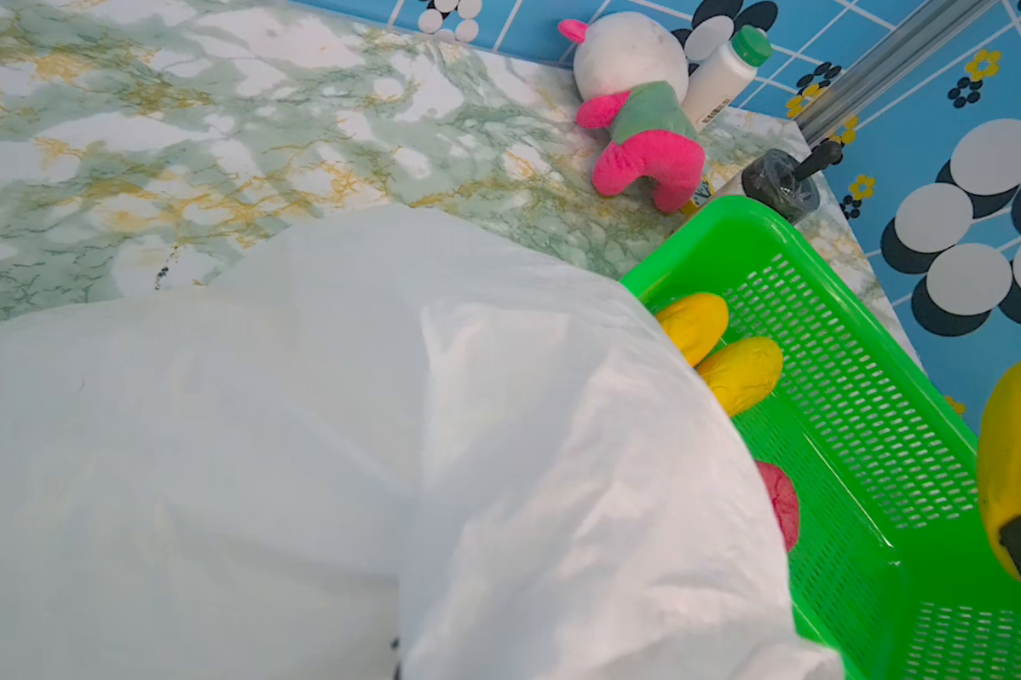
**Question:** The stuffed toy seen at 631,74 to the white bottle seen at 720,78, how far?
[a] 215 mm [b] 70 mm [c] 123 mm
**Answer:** [c] 123 mm

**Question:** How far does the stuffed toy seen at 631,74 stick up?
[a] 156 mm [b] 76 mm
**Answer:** [b] 76 mm

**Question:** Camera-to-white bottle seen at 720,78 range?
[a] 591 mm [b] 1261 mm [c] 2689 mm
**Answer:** [a] 591 mm

